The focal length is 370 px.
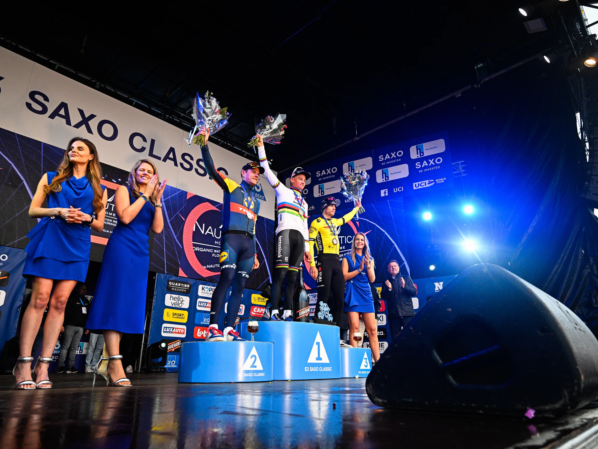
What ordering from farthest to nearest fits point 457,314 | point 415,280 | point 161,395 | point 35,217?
1. point 415,280
2. point 35,217
3. point 161,395
4. point 457,314

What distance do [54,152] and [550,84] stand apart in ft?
30.4

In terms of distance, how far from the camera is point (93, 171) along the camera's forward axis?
2.74 m

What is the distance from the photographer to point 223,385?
2.56 m

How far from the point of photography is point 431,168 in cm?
875

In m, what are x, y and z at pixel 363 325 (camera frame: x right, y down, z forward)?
(1.50, 2.33, 8.46)

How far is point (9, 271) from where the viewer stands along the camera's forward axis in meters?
6.45

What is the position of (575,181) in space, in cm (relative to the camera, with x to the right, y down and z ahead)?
(456, -70, 595)

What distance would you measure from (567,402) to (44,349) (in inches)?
110

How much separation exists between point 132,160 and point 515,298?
28.4 ft

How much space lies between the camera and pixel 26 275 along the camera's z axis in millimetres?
2309

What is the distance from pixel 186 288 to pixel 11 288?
10.2 feet

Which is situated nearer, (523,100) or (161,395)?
(161,395)

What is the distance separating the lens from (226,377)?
284cm

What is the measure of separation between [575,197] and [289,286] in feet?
16.5

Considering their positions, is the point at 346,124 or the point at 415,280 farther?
the point at 346,124

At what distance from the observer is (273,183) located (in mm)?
4279

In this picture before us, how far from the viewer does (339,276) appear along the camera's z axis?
506cm

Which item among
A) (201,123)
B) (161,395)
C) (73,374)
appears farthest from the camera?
(73,374)

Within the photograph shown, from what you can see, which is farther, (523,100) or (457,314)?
(523,100)

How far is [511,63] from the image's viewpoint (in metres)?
7.89

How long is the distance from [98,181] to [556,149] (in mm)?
6751

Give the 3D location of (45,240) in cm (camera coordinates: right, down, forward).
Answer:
(-161, 10, 237)
